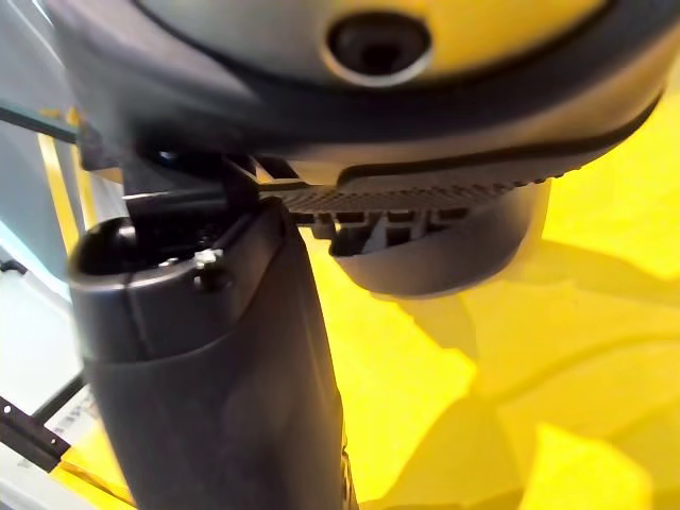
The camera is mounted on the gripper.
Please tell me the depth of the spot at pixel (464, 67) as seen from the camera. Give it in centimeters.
5.0 cm
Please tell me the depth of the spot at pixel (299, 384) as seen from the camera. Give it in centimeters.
6.8 cm
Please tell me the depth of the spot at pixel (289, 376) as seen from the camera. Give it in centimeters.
6.5 cm
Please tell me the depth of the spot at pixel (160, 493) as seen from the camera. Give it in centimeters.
5.6 cm
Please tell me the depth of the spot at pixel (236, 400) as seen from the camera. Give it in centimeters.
5.5 cm
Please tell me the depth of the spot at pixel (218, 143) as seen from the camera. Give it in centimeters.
5.8 cm
